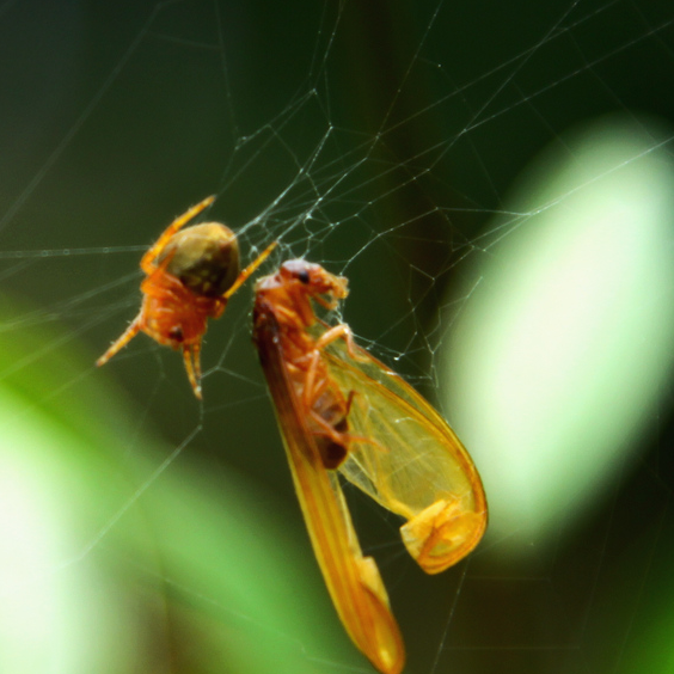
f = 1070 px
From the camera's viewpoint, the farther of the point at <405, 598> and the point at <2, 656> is the point at <405, 598>.
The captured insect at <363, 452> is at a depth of 3.4 cm.
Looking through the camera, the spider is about 3.7 cm away.
